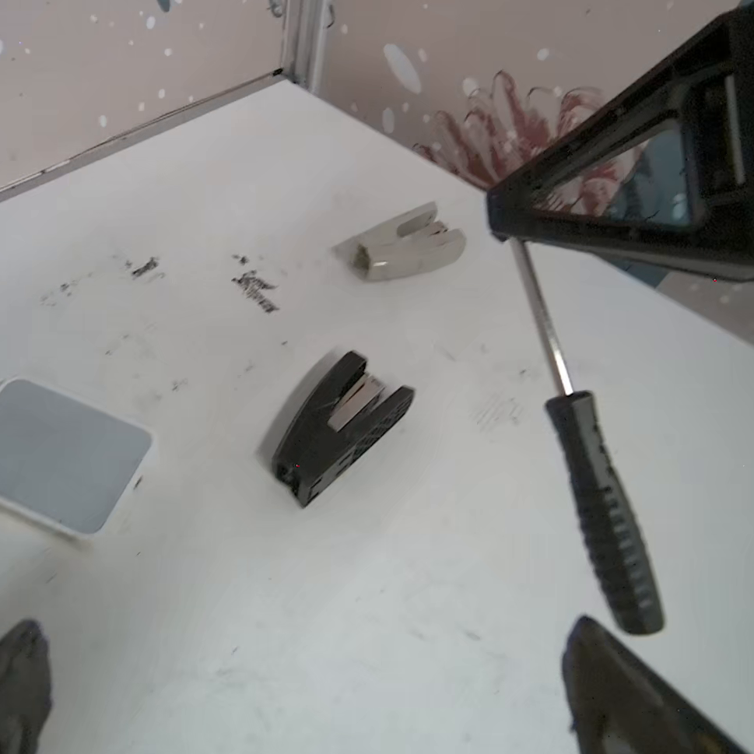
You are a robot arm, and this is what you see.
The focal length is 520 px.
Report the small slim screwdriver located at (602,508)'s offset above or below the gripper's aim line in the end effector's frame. down 3.4 cm
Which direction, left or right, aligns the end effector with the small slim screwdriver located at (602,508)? right
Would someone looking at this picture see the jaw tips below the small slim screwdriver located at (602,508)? yes
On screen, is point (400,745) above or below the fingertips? below
